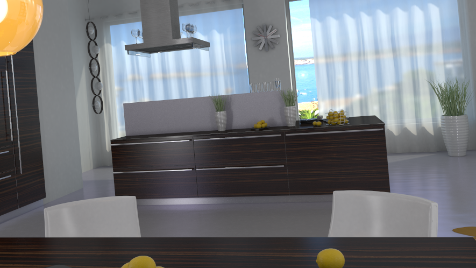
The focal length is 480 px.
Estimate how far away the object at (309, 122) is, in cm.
609.8
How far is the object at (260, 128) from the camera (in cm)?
582.2
